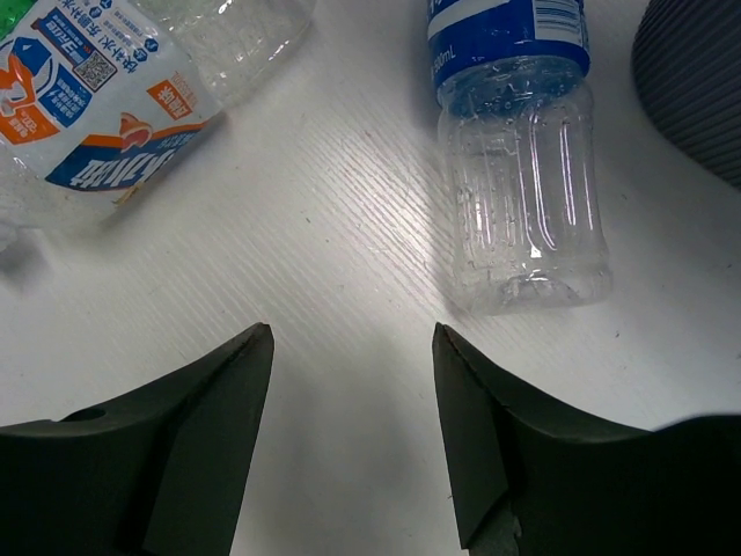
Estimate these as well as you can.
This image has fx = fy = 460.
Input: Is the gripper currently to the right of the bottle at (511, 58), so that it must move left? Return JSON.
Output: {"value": false}
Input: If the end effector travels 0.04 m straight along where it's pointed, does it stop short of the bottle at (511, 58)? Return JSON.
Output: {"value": true}
